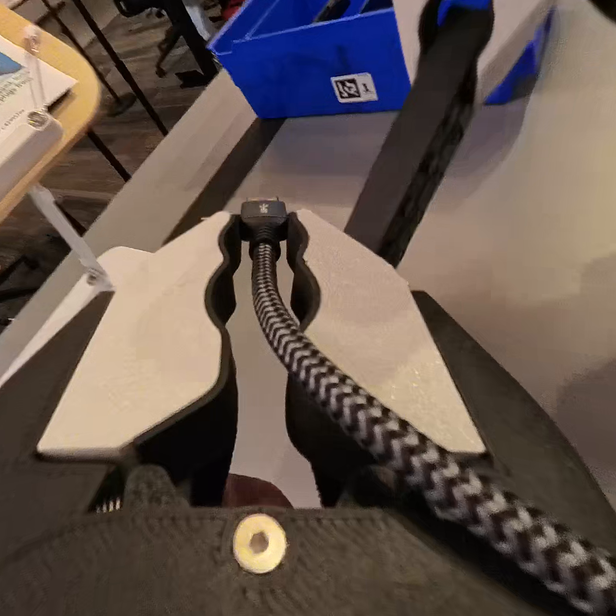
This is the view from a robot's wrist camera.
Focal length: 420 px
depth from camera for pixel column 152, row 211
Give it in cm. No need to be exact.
Approx. 45cm.
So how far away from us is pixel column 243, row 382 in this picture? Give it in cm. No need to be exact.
Approx. 30cm.
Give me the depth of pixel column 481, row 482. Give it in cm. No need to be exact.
Approx. 7cm.
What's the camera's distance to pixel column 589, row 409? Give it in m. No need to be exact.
Approx. 0.23m.
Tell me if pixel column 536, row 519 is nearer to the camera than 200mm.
Yes.
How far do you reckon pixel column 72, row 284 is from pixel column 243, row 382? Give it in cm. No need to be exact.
Approx. 26cm.
